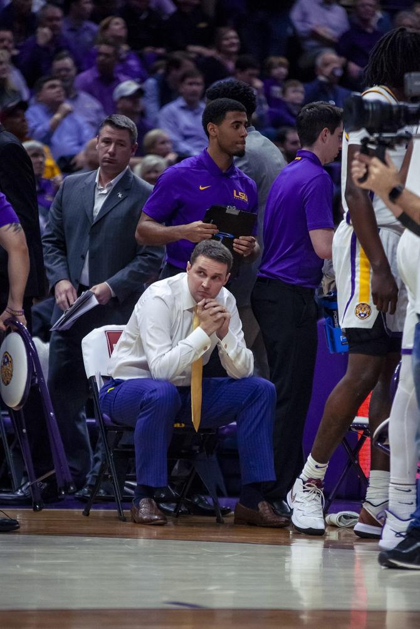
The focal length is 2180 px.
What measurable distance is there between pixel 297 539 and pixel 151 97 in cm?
1148

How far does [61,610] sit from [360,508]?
6441 millimetres

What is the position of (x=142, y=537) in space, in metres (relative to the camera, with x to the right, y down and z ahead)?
(-0.26, 0.87, 8.48)

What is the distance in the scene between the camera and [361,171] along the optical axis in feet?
21.9

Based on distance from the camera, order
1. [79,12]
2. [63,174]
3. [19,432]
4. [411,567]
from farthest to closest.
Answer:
[79,12], [63,174], [19,432], [411,567]

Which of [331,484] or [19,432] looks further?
[331,484]

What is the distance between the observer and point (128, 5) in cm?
2206

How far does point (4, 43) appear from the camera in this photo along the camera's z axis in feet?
61.8

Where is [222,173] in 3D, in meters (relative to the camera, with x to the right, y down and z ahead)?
(0.06, -0.70, 10.80)

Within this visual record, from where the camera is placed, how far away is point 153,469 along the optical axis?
31.6 ft

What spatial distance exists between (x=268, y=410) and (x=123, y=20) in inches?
474

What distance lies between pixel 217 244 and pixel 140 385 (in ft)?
2.39

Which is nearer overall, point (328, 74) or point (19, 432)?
point (19, 432)

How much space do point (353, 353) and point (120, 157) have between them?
365cm

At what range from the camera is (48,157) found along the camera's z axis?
55.1ft

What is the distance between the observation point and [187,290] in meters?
10.1

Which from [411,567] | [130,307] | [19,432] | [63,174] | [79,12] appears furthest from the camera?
[79,12]

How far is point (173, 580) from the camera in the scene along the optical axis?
19.9ft

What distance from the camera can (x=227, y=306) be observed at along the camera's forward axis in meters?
10.3

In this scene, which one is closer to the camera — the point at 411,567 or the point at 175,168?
the point at 411,567

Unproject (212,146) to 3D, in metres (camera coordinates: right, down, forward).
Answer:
(0.01, -0.84, 10.80)

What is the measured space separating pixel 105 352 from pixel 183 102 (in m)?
8.89

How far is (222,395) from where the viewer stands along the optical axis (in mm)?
10062
